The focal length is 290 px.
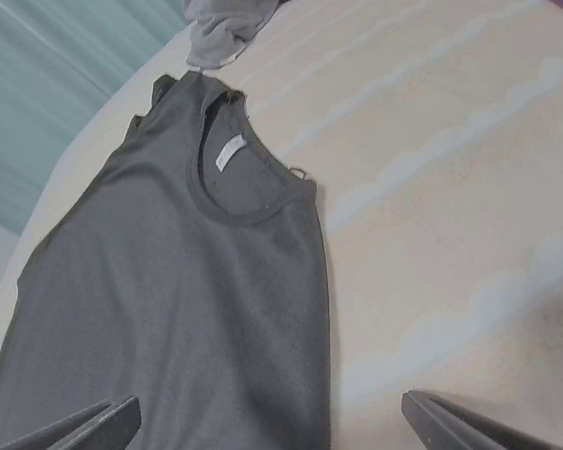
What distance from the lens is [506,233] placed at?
9.9 cm

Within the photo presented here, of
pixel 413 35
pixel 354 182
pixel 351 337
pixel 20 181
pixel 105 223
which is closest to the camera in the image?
pixel 351 337

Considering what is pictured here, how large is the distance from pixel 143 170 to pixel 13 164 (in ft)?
7.267

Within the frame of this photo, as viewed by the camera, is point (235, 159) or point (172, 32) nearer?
point (235, 159)

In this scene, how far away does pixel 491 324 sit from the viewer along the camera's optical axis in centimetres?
8.6

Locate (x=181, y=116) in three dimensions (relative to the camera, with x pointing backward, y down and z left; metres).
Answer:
(-0.330, -0.133, 0.119)

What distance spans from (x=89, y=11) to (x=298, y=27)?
155.4cm

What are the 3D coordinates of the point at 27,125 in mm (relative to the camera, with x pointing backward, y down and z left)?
(-1443, -693, 1628)

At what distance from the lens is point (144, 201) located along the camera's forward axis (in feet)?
0.895

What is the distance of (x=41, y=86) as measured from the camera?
4.298ft

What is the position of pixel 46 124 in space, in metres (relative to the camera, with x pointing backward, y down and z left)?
(-1.486, -0.691, 1.496)

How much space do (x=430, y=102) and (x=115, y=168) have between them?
15.95 inches

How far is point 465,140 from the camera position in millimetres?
130

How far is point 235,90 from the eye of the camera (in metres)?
0.291

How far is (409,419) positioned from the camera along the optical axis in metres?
0.082

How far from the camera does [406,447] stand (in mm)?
80

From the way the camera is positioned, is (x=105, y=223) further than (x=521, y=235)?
Yes

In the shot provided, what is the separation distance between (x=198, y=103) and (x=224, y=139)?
0.109 metres

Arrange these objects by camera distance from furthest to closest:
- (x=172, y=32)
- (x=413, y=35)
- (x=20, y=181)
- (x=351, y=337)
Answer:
(x=20, y=181), (x=172, y=32), (x=413, y=35), (x=351, y=337)

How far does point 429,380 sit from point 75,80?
78.74 inches

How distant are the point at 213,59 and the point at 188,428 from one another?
0.426 m

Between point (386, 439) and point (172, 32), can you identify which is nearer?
point (386, 439)

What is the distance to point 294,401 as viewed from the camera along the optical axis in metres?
0.104
